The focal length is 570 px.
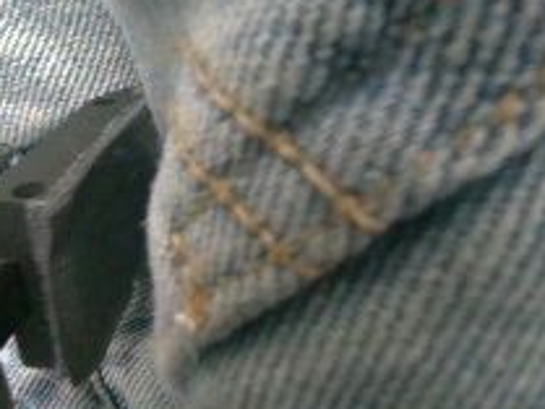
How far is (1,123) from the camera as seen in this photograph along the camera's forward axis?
0.087 meters

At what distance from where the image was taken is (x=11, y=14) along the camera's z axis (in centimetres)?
8.8

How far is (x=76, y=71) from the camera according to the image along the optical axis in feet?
0.271

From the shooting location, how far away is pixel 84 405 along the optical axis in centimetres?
8.9

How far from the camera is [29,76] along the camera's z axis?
89mm

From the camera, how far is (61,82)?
0.277 ft

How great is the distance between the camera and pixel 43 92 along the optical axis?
3.41 inches

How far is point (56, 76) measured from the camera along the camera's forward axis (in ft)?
0.280
